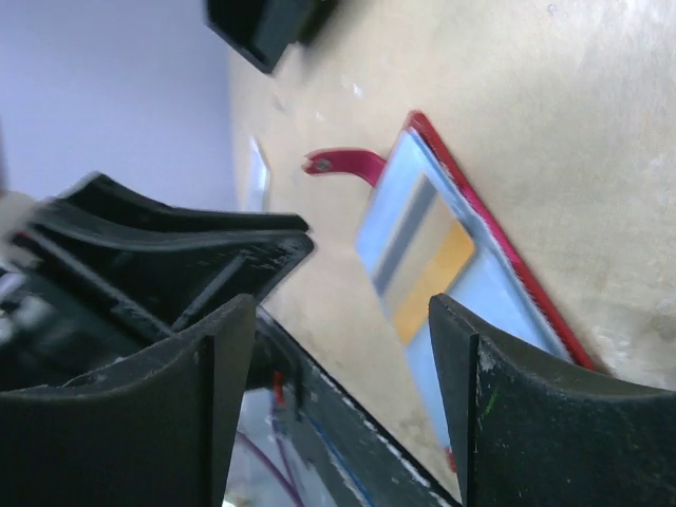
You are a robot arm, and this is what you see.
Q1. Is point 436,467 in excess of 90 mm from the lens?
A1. yes

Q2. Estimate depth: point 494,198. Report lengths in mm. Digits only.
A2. 174

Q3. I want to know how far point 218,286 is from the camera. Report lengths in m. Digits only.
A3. 0.206

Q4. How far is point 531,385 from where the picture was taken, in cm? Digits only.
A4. 7.0

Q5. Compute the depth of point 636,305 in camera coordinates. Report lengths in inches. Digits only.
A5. 4.9

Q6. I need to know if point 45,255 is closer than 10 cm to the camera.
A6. no

